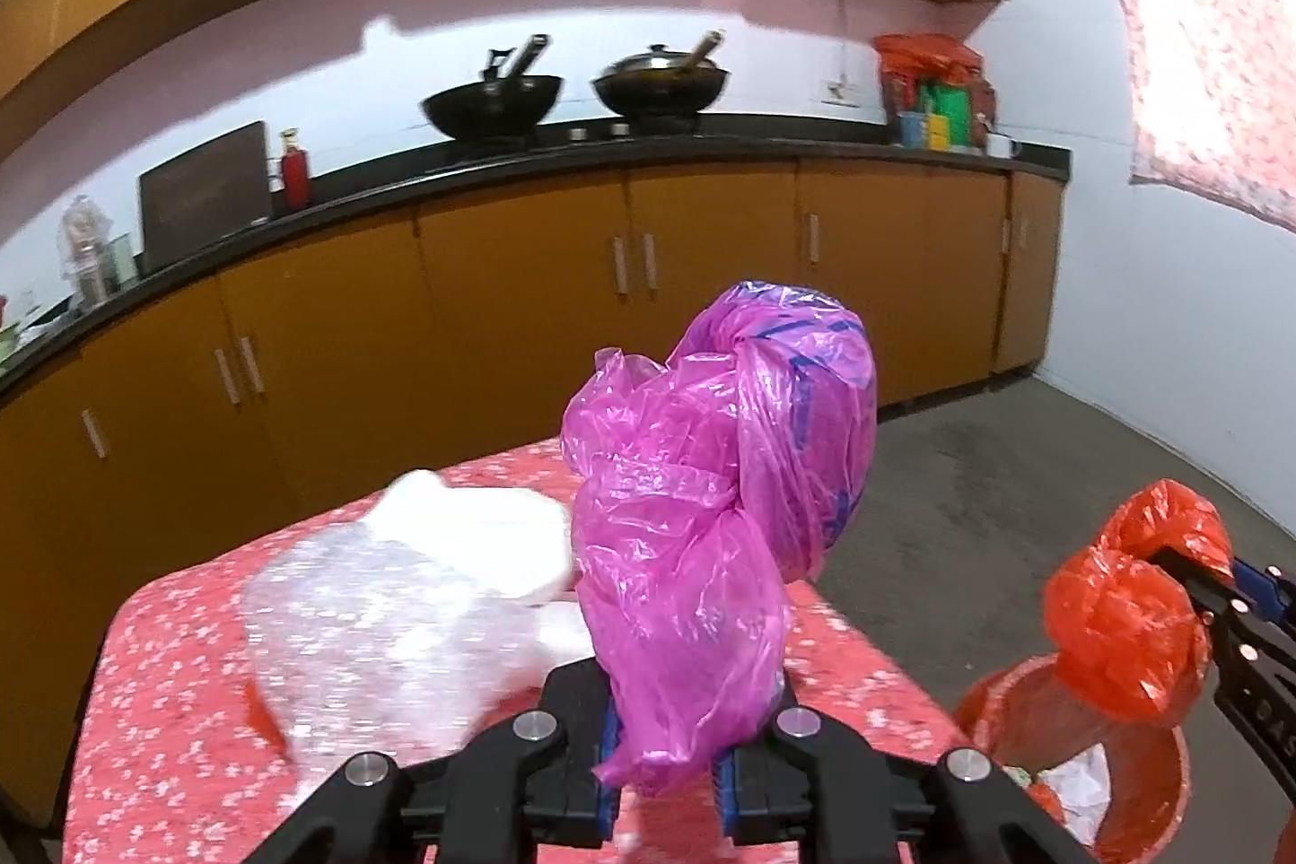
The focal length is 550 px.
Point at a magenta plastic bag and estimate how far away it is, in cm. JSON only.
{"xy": [722, 465], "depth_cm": 10.6}
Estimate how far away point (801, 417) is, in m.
0.105
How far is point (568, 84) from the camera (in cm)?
120.0
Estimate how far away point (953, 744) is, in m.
0.222
